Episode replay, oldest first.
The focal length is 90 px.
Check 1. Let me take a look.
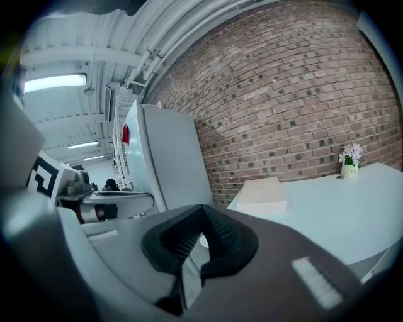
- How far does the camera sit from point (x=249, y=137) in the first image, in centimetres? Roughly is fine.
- Approximately 68 centimeters.
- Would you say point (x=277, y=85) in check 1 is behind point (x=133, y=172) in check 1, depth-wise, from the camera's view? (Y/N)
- N.
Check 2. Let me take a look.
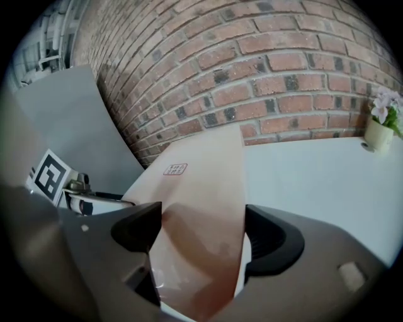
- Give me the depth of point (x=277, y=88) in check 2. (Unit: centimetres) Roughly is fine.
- Approximately 17 centimeters.
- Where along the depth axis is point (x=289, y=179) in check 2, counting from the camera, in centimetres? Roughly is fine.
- 16 centimeters.
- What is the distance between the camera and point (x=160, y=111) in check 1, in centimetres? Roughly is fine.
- I'd say 61 centimeters.
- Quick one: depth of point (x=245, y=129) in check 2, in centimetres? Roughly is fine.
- Point (x=245, y=129) in check 2 sits about 28 centimeters away.
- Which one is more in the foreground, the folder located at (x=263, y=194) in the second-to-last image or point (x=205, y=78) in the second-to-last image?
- The folder located at (x=263, y=194) in the second-to-last image is closer to the camera.
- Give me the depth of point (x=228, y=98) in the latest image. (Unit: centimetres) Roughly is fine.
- I'd estimate 24 centimeters.
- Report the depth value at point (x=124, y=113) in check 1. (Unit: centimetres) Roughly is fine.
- That's 92 centimeters.
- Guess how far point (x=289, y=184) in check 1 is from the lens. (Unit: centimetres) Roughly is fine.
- Around 51 centimeters.
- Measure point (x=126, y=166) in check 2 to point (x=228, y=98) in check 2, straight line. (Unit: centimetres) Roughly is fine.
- 61 centimeters or so.
